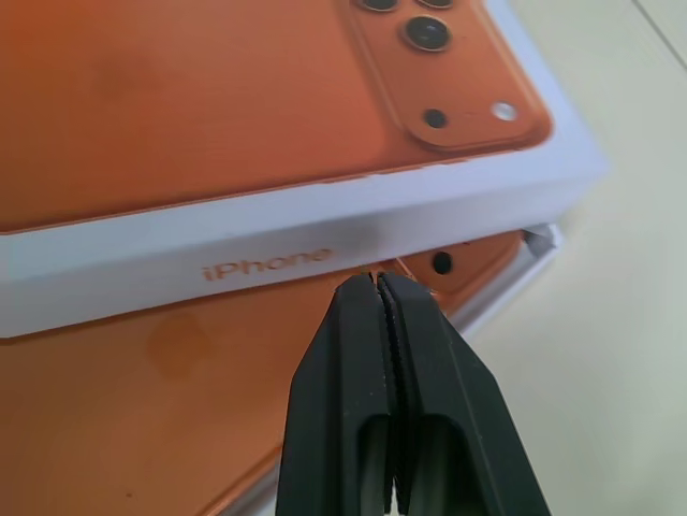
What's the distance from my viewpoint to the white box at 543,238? Roughly 0.152 metres from the viewpoint.
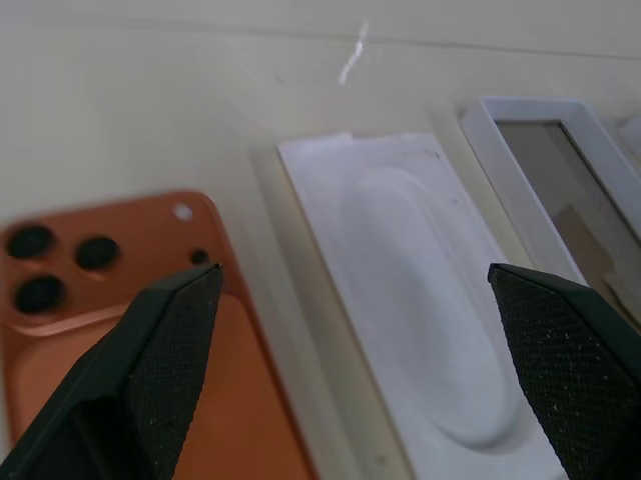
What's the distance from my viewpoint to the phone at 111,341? Roughly 0.064 metres from the viewpoint.
